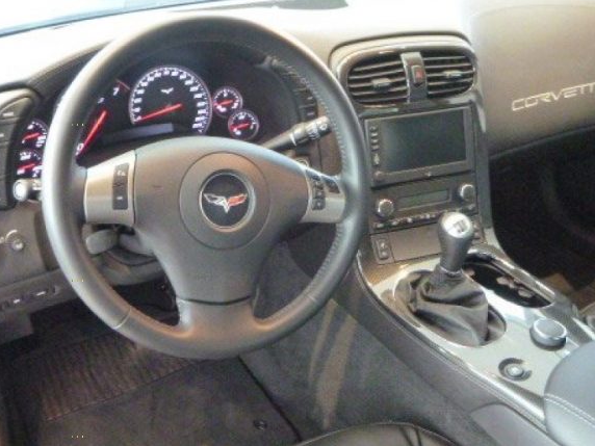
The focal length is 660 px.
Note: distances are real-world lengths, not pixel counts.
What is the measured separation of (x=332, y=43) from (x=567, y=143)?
35.7 inches

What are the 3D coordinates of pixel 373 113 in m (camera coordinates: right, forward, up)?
(0.16, 1.40, 0.23)

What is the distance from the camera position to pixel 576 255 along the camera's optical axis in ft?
7.53

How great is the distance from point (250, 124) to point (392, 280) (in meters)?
0.45

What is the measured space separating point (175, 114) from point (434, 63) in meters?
0.58

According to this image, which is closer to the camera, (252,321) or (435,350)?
(252,321)

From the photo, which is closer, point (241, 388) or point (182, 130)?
point (182, 130)

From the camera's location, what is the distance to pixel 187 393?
1.73m

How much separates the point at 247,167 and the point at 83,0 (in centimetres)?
76

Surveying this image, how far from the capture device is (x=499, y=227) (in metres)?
2.29

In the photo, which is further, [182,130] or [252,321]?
[182,130]

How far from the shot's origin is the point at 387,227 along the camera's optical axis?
4.76 ft

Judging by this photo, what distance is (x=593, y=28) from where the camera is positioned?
1867 millimetres

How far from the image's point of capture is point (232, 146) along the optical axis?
100cm

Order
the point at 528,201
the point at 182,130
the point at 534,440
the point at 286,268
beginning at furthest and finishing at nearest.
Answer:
1. the point at 528,201
2. the point at 286,268
3. the point at 182,130
4. the point at 534,440

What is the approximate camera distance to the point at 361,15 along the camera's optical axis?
1487mm

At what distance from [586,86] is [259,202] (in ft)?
4.11

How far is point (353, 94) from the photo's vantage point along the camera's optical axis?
4.56ft

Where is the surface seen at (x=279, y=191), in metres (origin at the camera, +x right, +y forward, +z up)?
(-0.03, 1.02, 0.05)

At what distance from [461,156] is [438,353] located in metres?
0.49

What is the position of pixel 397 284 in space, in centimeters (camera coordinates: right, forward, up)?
(21, 139, -13)

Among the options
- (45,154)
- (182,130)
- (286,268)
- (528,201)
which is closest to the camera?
(45,154)

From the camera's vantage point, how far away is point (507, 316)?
4.15ft
